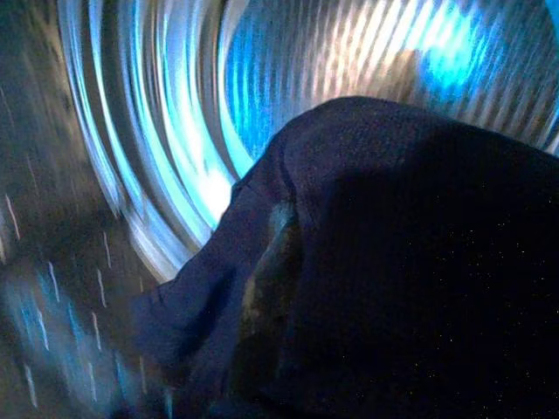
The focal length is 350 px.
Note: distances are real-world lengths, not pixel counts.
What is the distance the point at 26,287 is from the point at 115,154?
0.16 m

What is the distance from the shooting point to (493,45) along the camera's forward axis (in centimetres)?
31.6

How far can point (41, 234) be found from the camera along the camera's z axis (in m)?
0.32

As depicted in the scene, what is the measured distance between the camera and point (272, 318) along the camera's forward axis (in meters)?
0.07

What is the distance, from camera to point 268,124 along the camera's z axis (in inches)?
16.30

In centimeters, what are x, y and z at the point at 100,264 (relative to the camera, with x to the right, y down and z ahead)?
(-17.0, 5.5, 33.3)

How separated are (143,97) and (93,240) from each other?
0.17 metres

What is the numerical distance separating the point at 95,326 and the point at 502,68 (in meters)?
0.43

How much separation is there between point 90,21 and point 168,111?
0.11 metres

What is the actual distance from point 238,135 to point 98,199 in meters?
0.17

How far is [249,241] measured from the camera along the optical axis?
0.10 metres

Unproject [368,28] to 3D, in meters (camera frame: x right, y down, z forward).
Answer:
(0.087, -0.175, 0.347)

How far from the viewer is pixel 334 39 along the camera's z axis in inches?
14.22

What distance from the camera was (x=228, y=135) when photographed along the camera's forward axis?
0.42m

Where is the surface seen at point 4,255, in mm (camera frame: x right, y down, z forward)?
(-227, 41, 291)

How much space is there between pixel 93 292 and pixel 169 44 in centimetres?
26.8

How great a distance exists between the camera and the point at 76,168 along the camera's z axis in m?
0.37

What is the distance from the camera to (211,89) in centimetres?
40.6
